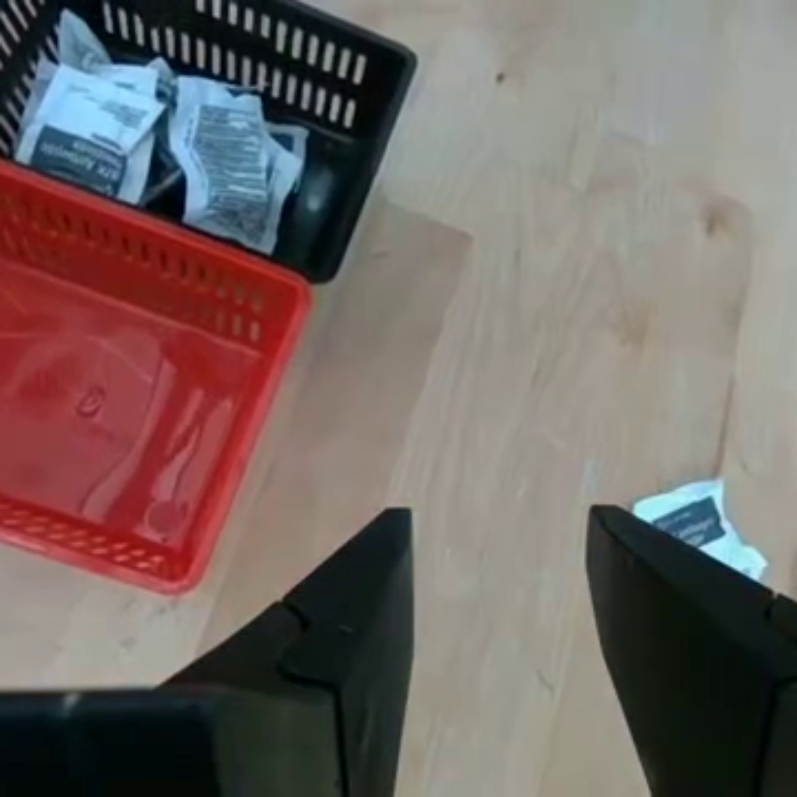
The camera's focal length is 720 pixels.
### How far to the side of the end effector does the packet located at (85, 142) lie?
My estimate is 141 mm left.

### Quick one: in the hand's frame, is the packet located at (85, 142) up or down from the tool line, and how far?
A correction of 57 mm up.

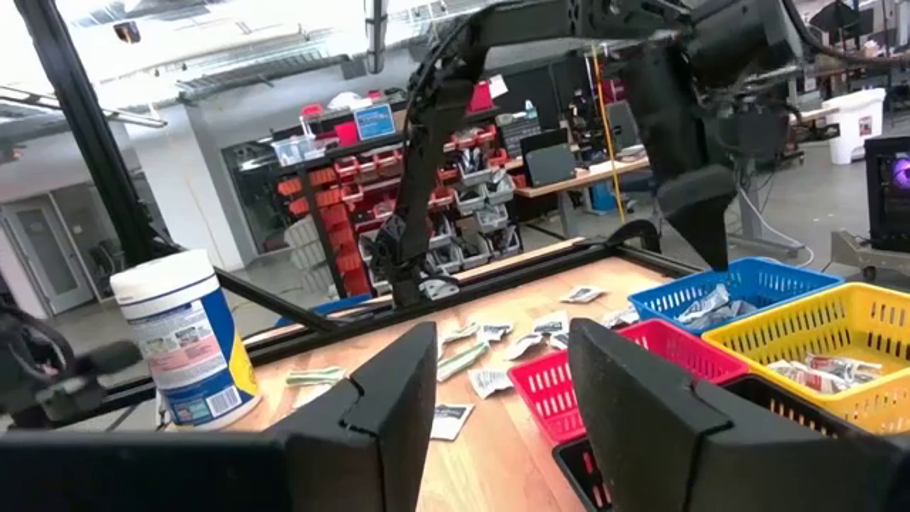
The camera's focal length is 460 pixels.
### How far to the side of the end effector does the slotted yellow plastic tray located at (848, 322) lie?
My estimate is 324 mm right.

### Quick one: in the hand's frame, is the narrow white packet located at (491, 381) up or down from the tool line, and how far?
A correction of 244 mm down.

